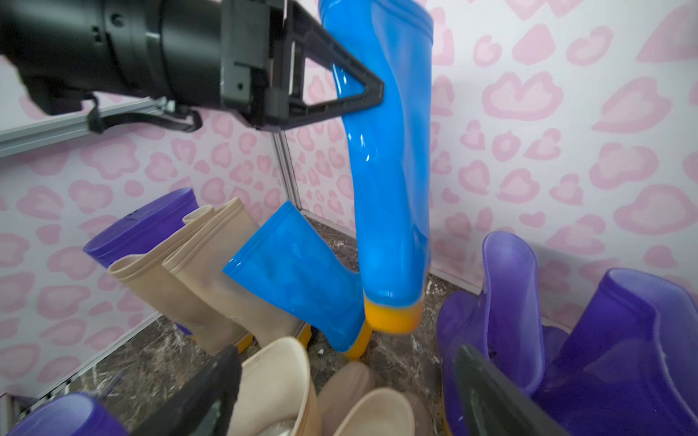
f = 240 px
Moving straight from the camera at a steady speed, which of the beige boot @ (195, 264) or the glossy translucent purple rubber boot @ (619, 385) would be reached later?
the beige boot
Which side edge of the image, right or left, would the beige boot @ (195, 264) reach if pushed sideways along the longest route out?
right
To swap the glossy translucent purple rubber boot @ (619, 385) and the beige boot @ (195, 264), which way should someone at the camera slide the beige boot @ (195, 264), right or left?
right
